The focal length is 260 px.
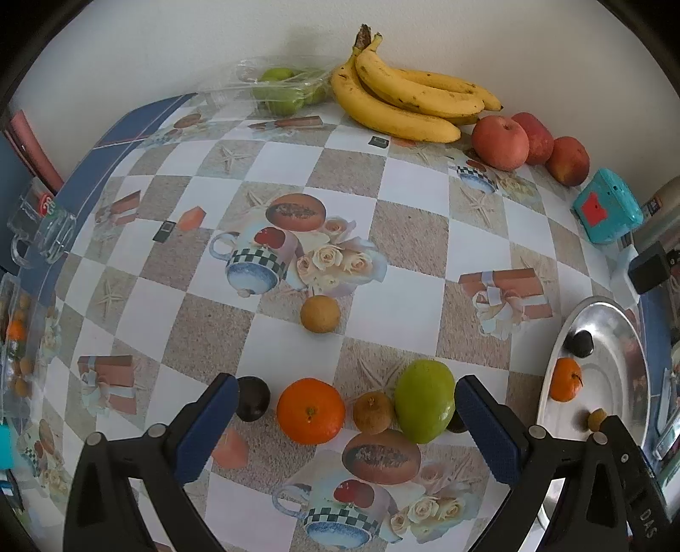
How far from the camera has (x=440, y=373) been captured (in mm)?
140

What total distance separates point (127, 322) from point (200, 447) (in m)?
0.184

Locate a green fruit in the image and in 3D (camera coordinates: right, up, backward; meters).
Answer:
(424, 399), at (0.045, -0.057, -0.135)

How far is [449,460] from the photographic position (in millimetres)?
149

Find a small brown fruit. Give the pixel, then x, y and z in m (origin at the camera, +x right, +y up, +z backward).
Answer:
(373, 412), at (0.017, -0.066, -0.141)

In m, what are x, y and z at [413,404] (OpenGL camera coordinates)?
(0.039, -0.060, -0.137)

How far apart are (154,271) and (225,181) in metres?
0.114

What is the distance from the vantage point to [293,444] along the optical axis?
15.2cm

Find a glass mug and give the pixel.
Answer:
(38, 221)

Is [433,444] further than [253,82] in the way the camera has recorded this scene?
No

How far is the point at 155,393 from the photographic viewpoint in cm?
15.6

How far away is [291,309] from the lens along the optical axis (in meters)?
0.186

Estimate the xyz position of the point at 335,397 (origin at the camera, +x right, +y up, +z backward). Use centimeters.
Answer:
(-0.5, -5.6, -14.0)

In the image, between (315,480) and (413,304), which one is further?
(413,304)

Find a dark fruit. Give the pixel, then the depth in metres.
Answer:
[253,398], 0.143 metres

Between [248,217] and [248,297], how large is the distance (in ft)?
0.251

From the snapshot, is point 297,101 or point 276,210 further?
point 297,101

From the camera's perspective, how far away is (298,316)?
0.604 feet

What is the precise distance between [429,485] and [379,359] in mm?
101

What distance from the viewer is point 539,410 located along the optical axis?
0.427ft

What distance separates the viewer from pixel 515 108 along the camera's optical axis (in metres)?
0.263
